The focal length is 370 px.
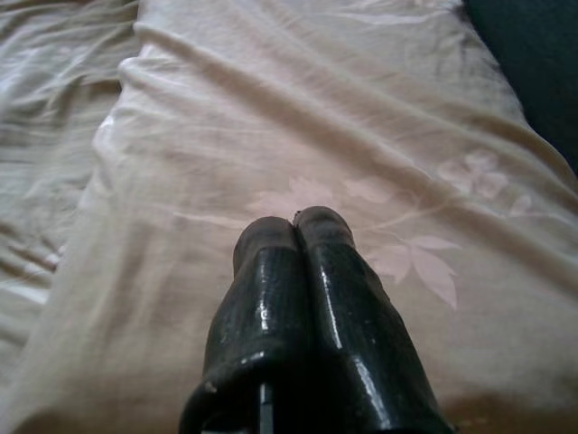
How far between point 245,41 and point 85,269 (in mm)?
244

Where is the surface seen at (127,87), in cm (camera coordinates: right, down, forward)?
(-13.4, -10.6, 30.1)

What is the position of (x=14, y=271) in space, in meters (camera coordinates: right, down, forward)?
(-0.247, 0.053, 0.327)

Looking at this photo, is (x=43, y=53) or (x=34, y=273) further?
(x=43, y=53)

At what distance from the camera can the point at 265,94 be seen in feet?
0.940

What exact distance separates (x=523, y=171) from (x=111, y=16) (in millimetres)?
602

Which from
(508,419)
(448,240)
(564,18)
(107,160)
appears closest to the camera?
(508,419)

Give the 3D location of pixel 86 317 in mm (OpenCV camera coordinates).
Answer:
(-104, 54, 186)

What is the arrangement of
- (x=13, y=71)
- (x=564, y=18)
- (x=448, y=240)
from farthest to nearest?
(x=13, y=71) > (x=564, y=18) > (x=448, y=240)

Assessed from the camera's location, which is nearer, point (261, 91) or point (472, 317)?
point (472, 317)

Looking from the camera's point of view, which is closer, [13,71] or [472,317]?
[472,317]

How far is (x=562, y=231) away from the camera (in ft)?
0.676

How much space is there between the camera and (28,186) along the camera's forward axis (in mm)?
381

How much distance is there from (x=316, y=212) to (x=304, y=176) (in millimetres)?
139

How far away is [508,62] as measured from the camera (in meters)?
0.370

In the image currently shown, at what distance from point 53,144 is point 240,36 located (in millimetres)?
260

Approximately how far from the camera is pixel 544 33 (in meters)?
0.326

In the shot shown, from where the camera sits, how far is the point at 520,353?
0.172m

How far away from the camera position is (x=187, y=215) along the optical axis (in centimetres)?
21.9

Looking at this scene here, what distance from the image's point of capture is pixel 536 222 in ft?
0.687

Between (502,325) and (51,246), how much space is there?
0.366 metres

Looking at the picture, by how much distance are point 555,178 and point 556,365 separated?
0.411ft

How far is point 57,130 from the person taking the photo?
1.429 feet
